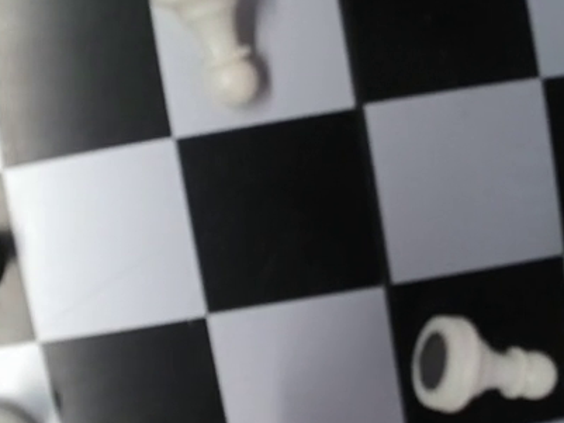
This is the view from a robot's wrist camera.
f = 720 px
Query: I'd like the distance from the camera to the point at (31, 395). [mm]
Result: About 127 mm.
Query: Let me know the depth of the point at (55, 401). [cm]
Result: Looks like 12.7 cm.
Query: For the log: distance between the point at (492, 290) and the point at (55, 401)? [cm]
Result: That's roughly 8.2 cm.
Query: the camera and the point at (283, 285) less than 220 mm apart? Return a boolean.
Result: true
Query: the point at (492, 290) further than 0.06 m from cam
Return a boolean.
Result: true
